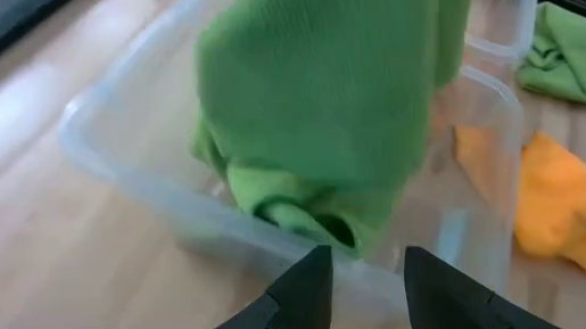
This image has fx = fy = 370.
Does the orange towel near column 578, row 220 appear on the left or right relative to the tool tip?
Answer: Right.
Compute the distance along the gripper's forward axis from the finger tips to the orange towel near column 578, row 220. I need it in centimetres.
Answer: About 22.4 cm.
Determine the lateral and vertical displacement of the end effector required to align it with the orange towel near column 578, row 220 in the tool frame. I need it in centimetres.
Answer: Right: 21.6 cm, down: 8.0 cm.
